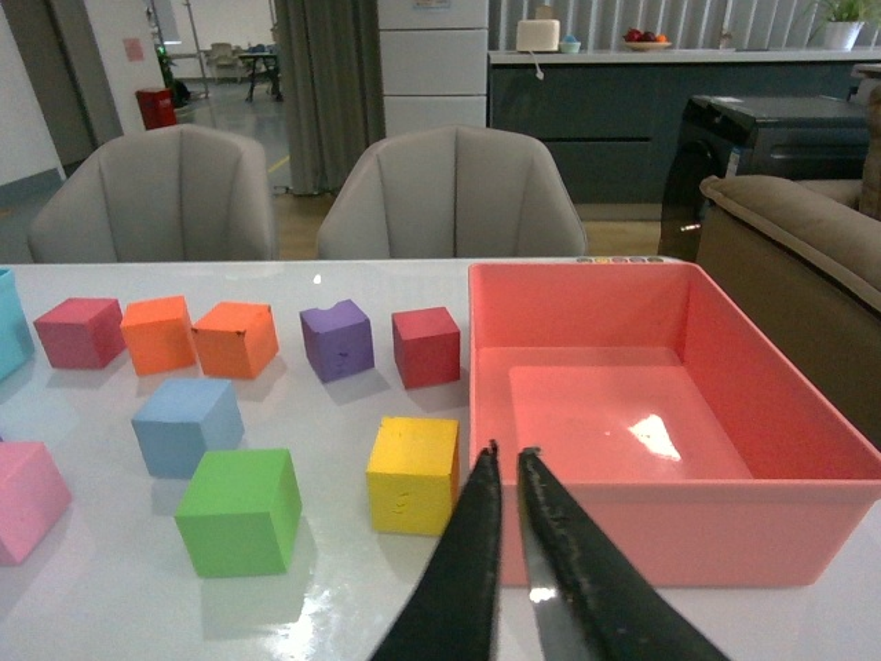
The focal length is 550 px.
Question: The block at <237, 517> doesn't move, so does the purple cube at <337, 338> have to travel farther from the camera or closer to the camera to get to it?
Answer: closer

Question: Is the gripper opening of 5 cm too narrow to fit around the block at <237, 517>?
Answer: yes

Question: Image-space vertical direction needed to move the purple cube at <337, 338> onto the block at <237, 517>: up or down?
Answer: down

